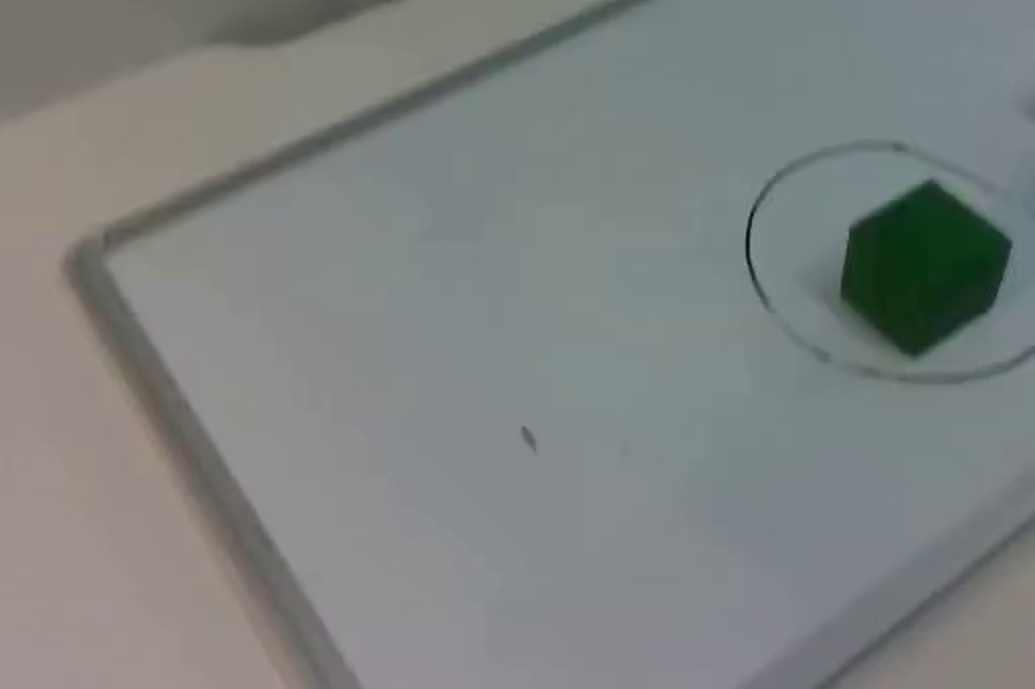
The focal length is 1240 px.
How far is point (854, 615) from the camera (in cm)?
45.1
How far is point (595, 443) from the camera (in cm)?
50.7
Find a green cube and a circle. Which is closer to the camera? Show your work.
Green cube: pixel (926, 257), depth ≈ 50.4 cm
Circle: pixel (819, 194), depth ≈ 60.4 cm
Depths: 50.4 < 60.4
Answer: green cube
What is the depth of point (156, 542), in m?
0.49
